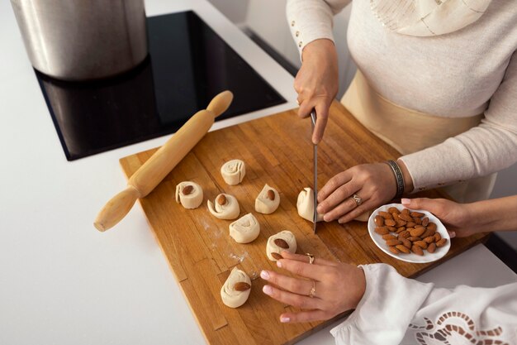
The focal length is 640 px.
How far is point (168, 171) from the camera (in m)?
1.150
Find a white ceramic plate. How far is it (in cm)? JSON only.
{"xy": [410, 256], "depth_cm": 101.9}
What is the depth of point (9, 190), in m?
1.120
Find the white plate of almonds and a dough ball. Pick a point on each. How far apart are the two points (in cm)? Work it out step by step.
White plate of almonds: pixel (409, 233), depth ≈ 103.7 cm
Dough ball: pixel (235, 289), depth ≈ 96.1 cm
Gap in the image plane ≈ 28.7 cm
Depth gap = 103.7 − 96.1 = 7.6 cm
Distance = √(gap in the image plane² + depth gap²) = √(28.7² + 7.6²) = 29.7 cm
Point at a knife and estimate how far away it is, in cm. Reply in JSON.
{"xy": [315, 172], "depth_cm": 108.3}
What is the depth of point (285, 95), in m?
1.402
